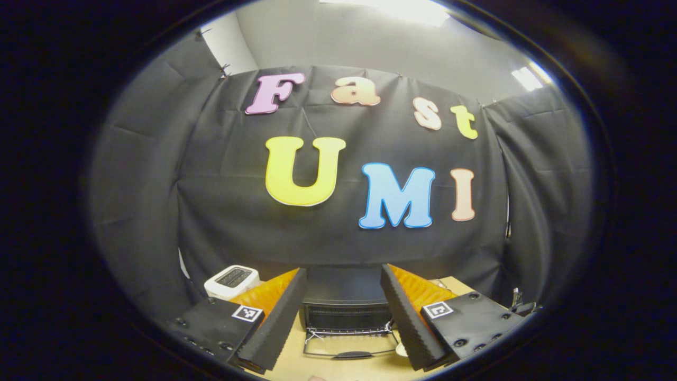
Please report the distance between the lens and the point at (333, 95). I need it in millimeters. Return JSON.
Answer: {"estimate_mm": 719}
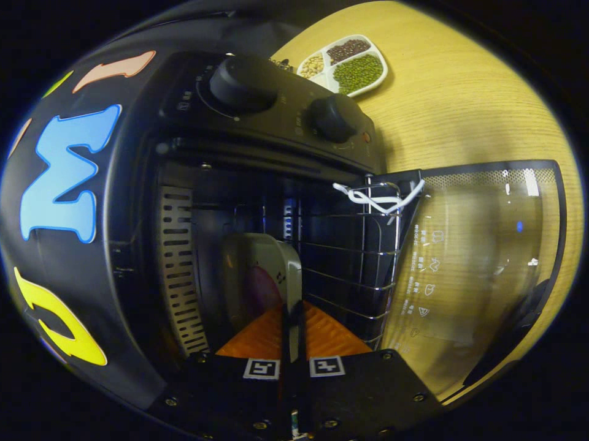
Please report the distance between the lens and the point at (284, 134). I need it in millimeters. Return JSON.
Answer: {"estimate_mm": 94}
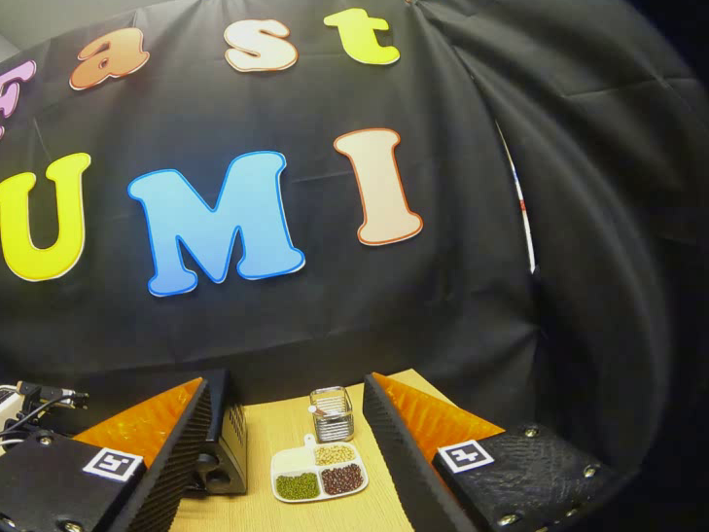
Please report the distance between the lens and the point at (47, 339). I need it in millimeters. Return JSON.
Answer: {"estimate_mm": 445}
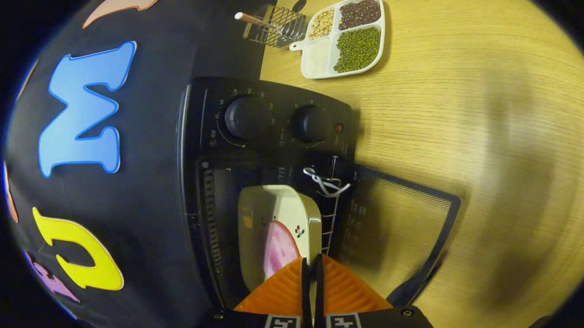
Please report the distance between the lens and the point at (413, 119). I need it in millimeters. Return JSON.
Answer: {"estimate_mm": 180}
